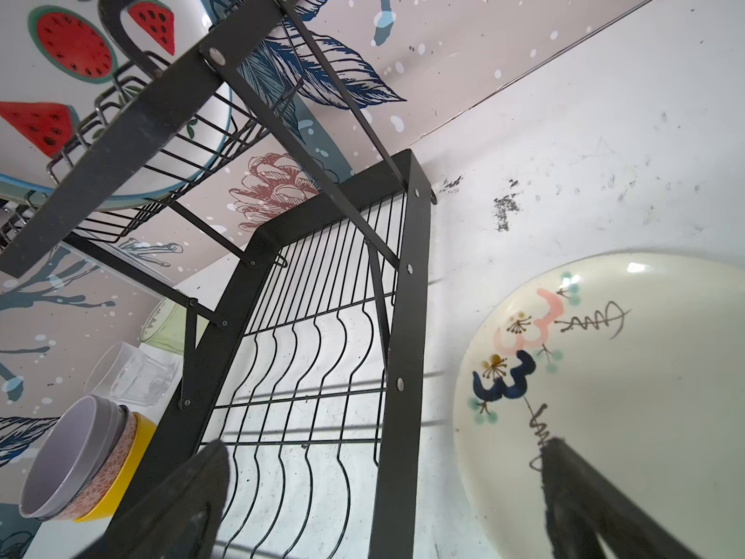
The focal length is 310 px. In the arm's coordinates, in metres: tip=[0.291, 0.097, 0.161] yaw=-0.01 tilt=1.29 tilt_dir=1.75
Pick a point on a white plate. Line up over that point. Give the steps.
White plate: pixel (683, 357)
Spot straight below the gripper: (514, 516)
Offset right in the image ≈ 0.112 m
Offset up in the image ≈ 0.060 m
Image right, in the arm's axes = (cos(yaw), sin(yaw)) = (cos(-0.01), sin(-0.01)) = (1.000, -0.010)
Image up, in the arm's axes = (-sin(yaw), cos(yaw)) = (0.010, 1.000)
Move = offset right * image right + offset up * image up = 0.112 * (1.000, -0.010) + 0.060 * (0.010, 1.000) = (0.113, 0.059) m
New position = tip + move = (0.291, 0.097) + (0.113, 0.059) = (0.404, 0.156) m
Length of the move = sqrt(0.113^2 + 0.059^2) = 0.127 m
Already lined up (within 0.02 m)? 0.127 >= 0.02, so no
